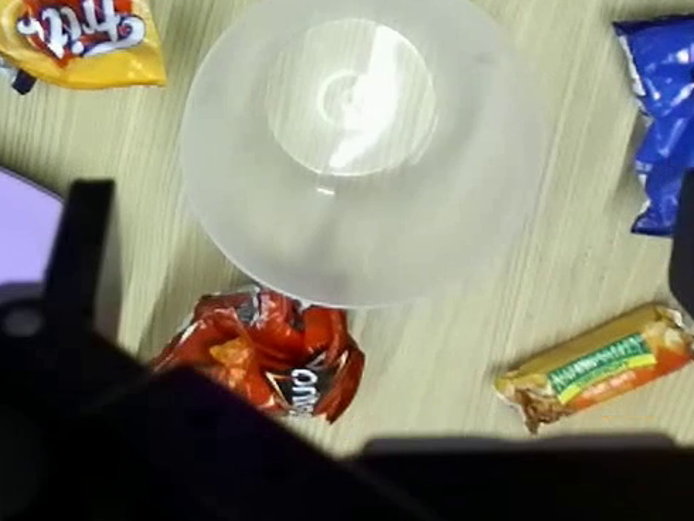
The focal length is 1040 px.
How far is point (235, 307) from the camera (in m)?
0.681
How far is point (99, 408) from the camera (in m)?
0.095
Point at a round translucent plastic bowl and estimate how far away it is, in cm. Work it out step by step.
Position in the image: (360, 119)
Opposite edges: (180, 138), (544, 138)
Span in pixels = 544 − 180 = 364 px
True span ≈ 22.9 cm
Distance from the camera = focal length × true span ÷ span in pixels = 1040 × 22.9 ÷ 364 = 65.4 cm
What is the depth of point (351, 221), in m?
0.675
